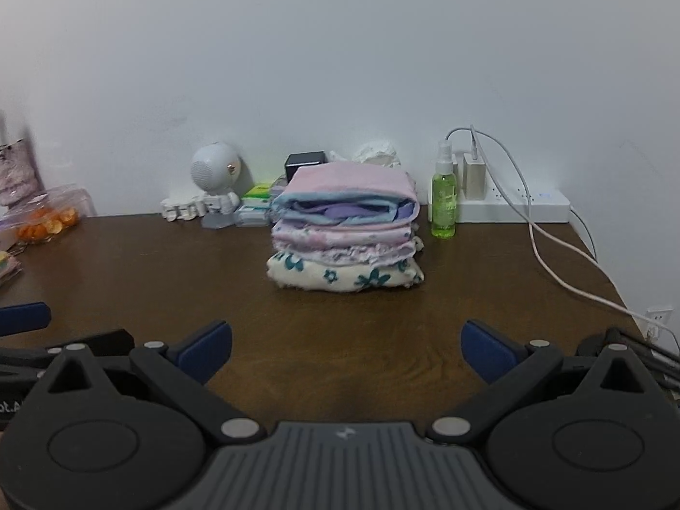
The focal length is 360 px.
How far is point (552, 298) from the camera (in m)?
0.330
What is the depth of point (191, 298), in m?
0.398
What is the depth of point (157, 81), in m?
0.529
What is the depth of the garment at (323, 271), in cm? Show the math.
Actual size ≈ 16.3 cm
Opposite edges: (267, 269), (423, 277)
Apparent size = √((423 - 267)² + (277 - 269)²) = 156 px
Distance from the camera = focal length × actual size / apparent size = 360 × 16.3 / 156 = 37.6 cm
